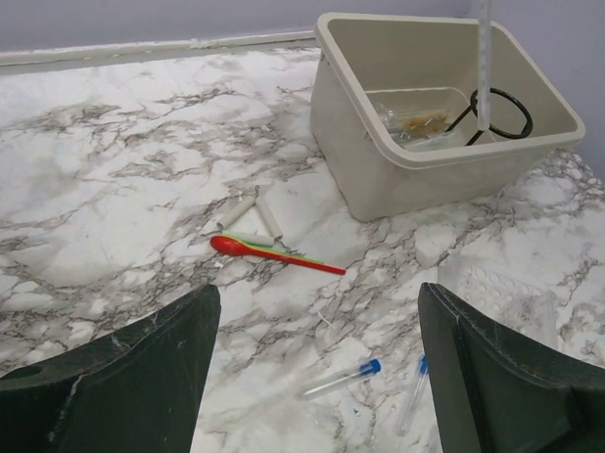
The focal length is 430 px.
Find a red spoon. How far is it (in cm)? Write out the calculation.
Position in the image: (226, 245)
Edge pixels: (211, 241), (343, 274)
Span in the image = √((343 − 211)² + (274 − 241)²) = 136 px
Actual span ≈ 14.4 cm
Distance from the camera = focal length × actual span / span in the image = 430 × 14.4 / 136 = 45.5 cm
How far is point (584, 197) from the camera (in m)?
0.679
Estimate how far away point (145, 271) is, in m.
0.402
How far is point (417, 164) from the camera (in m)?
0.390
